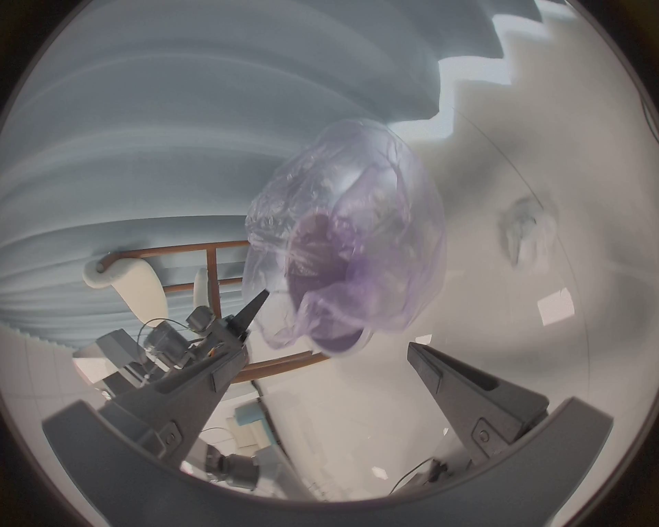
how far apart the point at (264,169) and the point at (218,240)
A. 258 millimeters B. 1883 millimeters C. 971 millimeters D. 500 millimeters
A
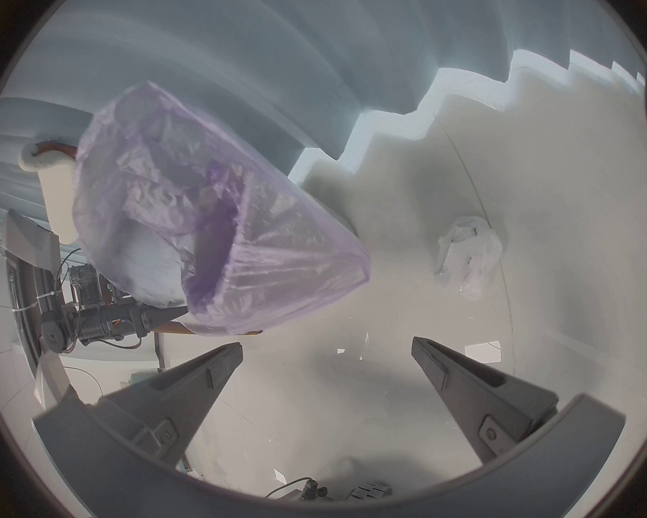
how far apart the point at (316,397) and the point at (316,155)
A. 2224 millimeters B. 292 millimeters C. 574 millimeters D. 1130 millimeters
C
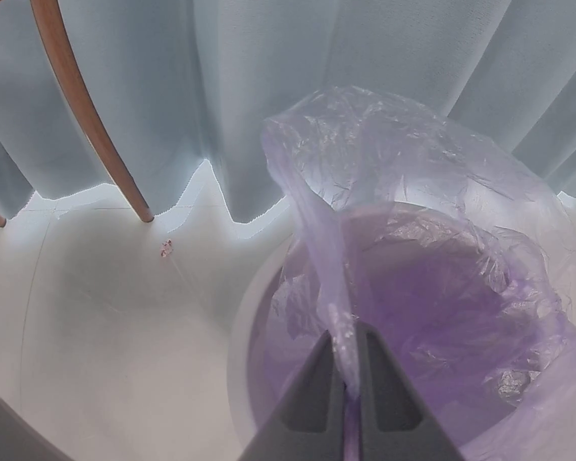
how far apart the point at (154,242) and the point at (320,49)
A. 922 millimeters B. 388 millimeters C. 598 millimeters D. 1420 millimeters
B
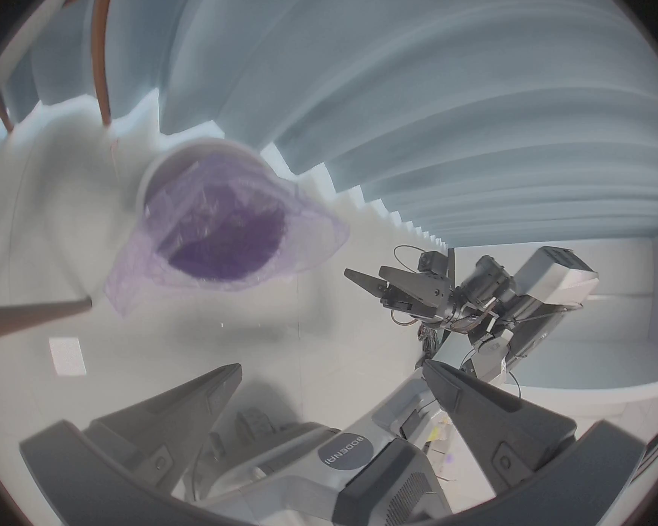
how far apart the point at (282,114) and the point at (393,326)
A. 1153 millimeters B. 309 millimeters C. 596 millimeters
A
